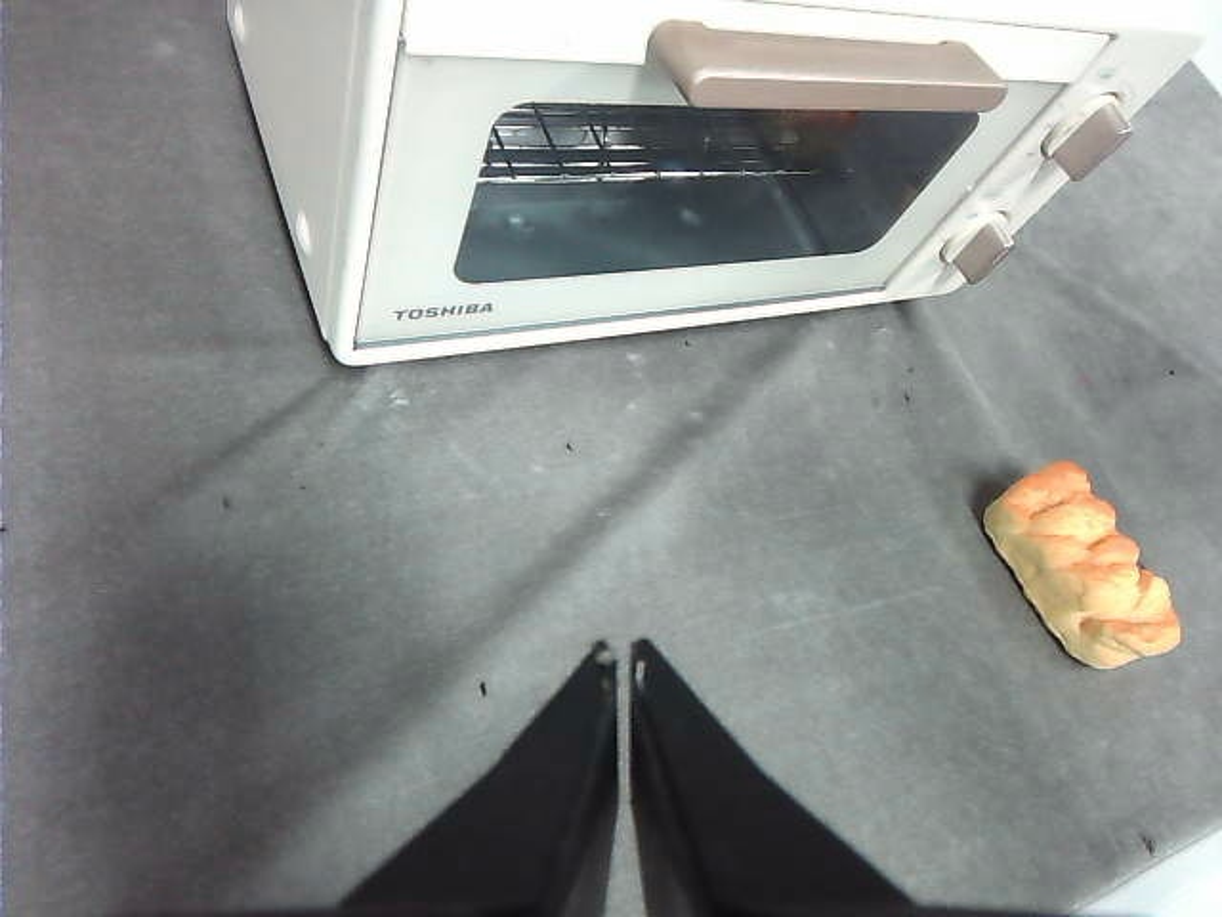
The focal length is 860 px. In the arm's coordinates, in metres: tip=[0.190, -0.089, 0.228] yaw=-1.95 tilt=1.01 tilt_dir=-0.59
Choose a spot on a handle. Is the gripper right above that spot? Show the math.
Handle: pixel (831, 71)
Going straight down, the gripper lands at: (438, 882)
Error right in the picture: about 0.070 m
Error up in the picture: about 0.198 m
Picture right, in the arm's axes = (cos(yaw), sin(yaw)) = (cos(-1.95), sin(-1.95)) = (-0.370, -0.929)
Picture up, in the arm's axes = (-sin(yaw), cos(yaw)) = (0.929, -0.370)
Move = error right * picture right + error up * picture up = 0.070 * (-0.370, -0.929) + 0.198 * (0.929, -0.370) = (0.158, -0.138) m
Target = tip + move = (0.190, -0.089) + (0.158, -0.138) = (0.348, -0.227) m
Length of the move = sqrt(0.158^2 + (-0.138)^2) = 0.210 m
Lined up (within 0.02 m)? 0.210 >= 0.02, so no
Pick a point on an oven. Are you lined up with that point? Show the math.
Oven: pixel (380, 193)
Going straight down, the gripper lands at: (438, 882)
Error right in the picture: about -0.057 m
Error up in the picture: about 0.172 m
Picture right, in the arm's axes = (cos(yaw), sin(yaw)) = (cos(-1.95), sin(-1.95)) = (-0.370, -0.929)
Picture up, in the arm's axes = (-sin(yaw), cos(yaw)) = (0.929, -0.370)
Move = error right * picture right + error up * picture up = -0.057 * (-0.370, -0.929) + 0.172 * (0.929, -0.370) = (0.181, -0.011) m
Target = tip + move = (0.190, -0.089) + (0.181, -0.011) = (0.371, -0.100) m
Length of the move = sqrt(0.181^2 + (-0.011)^2) = 0.181 m
Lined up (within 0.02 m)? 0.181 >= 0.02, so no
